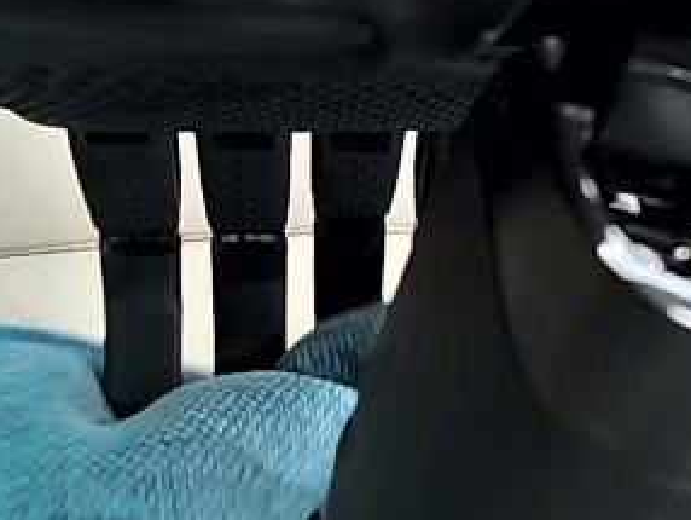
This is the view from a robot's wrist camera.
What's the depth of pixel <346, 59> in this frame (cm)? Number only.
6.9
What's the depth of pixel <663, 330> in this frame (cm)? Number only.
5.9
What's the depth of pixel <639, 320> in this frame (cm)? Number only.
6.1
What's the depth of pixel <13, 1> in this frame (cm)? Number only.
6.0
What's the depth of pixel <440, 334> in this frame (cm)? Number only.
7.8
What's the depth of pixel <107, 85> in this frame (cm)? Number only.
7.8
